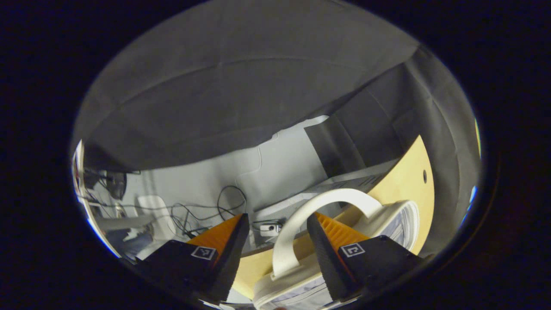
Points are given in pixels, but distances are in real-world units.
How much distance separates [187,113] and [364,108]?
113.0 cm

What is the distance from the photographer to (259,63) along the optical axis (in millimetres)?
342

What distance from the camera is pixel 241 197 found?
89.0cm

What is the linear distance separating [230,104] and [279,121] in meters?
0.352

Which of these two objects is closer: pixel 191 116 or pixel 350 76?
pixel 191 116

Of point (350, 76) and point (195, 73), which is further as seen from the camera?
point (350, 76)

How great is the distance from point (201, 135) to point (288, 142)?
758mm

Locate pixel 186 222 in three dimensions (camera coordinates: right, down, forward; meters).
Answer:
(-0.577, 0.478, 0.667)

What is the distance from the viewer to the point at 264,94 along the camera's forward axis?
20.35 inches

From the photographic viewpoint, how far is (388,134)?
727mm

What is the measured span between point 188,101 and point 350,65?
73.8 centimetres

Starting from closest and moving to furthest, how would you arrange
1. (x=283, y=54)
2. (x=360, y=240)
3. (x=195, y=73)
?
(x=360, y=240)
(x=195, y=73)
(x=283, y=54)

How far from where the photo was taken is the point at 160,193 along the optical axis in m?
0.672

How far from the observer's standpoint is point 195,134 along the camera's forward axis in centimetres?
58.1

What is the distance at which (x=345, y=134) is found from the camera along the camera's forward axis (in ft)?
3.628

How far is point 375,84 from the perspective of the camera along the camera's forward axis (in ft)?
2.116

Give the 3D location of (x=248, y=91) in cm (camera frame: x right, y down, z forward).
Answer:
(-10.3, -28.6, 46.5)
